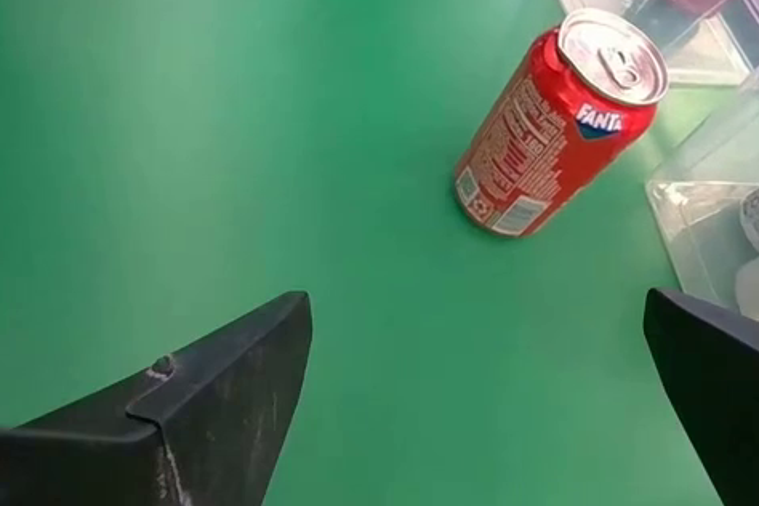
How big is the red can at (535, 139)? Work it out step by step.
Actual size ≈ 12.7 cm
Opposite edges: (465, 210), (641, 33)
Size in the image = √((641 - 465)² + (210 - 33)²) = 250 px
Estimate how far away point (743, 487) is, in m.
0.079
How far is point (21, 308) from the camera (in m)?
0.216
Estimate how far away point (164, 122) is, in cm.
27.4
